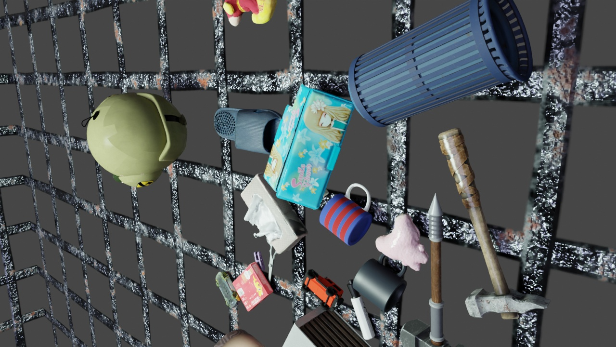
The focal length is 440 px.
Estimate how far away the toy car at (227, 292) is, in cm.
121.8
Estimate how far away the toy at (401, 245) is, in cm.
81.3
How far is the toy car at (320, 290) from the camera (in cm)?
97.2
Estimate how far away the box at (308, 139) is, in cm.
89.0
